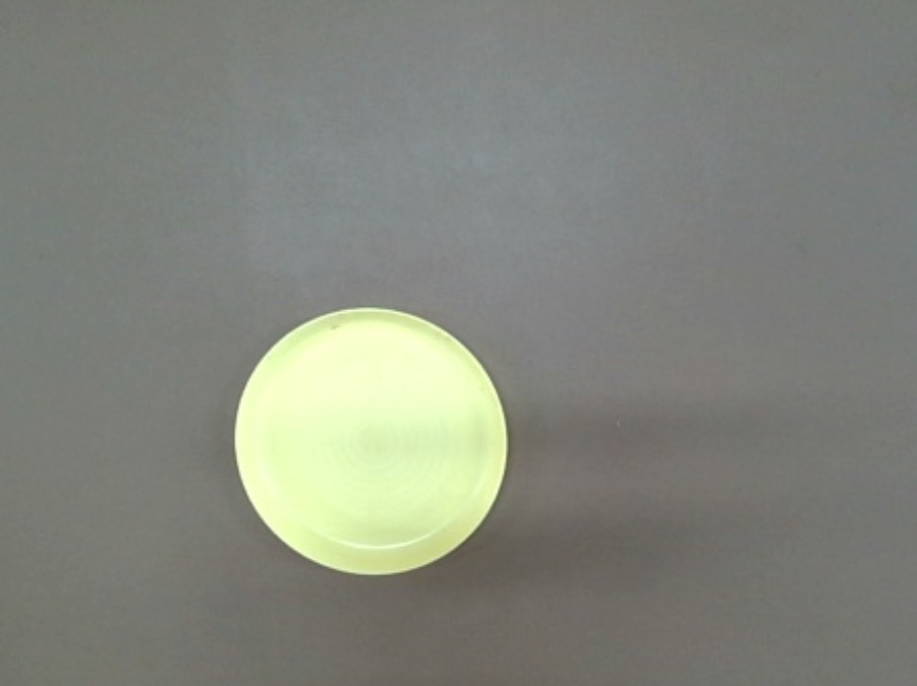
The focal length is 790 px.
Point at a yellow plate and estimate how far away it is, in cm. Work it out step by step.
Position in the image: (373, 440)
Opposite edges: (235, 441), (507, 441)
Size in pixels = 507 - 235 = 272 px
Real size ~ 18.8 cm
Depth = focal length * real size / size in pixels = 790 * 18.8 / 272 = 54.6 cm
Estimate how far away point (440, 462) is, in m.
0.552
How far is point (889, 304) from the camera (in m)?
0.535
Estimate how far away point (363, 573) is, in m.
0.570
